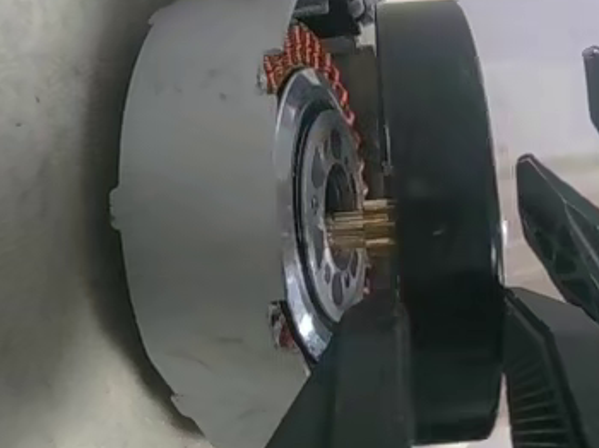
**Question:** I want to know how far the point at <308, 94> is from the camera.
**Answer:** 114 mm.

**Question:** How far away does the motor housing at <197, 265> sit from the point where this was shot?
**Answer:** 100 mm.

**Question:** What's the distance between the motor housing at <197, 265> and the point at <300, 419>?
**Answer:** 37 mm.

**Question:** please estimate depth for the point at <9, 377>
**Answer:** 86 mm.

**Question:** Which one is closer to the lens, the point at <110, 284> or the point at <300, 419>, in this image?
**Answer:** The point at <300, 419>.

